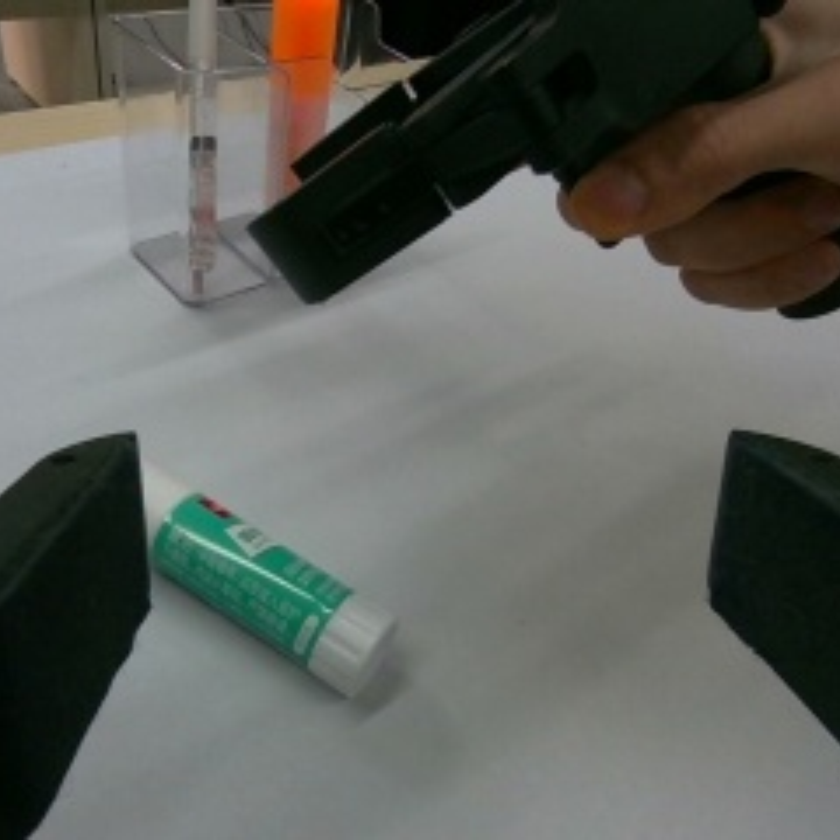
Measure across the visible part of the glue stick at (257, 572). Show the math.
Physical span ≈ 2.4 cm
Edges: (228, 616), (277, 543)
Span in the image = √((277 − 228)² + (616 − 543)²) = 88 px
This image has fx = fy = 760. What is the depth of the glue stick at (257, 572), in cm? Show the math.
Distance from the camera = focal length × physical span ÷ span in the image = 760 × 2.4 ÷ 88 = 20.7 cm
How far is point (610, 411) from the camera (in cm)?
32.2
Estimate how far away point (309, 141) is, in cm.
31.1
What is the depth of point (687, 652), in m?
0.24
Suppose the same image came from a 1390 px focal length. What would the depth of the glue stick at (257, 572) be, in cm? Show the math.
Distance from the camera = focal length × physical span ÷ span in the image = 1390 × 2.4 ÷ 88 = 37.9 cm
